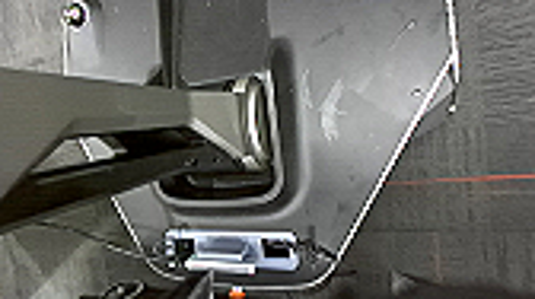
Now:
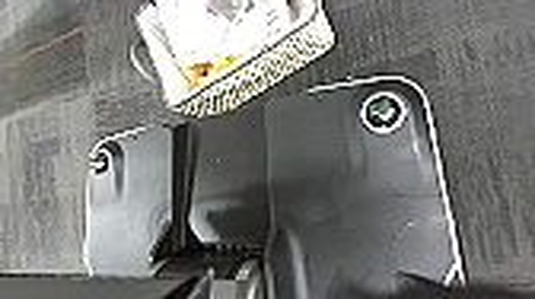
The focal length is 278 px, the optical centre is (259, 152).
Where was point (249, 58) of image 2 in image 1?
out of view
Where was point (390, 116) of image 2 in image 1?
out of view
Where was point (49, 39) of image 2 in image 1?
out of view
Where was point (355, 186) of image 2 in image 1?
out of view
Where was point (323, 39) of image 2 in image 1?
out of view
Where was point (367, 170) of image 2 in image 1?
out of view
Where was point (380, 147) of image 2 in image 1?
out of view
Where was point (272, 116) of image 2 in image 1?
out of view
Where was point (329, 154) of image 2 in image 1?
out of view
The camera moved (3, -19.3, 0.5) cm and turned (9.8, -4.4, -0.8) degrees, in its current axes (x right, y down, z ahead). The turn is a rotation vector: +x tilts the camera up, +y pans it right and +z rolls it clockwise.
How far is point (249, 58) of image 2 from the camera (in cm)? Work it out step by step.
In image 1: out of view, so can't triangulate
Depth by eye ≈ 57.5 cm
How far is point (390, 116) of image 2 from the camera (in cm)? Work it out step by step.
In image 1: out of view, so can't triangulate
Depth by eye ≈ 36.7 cm
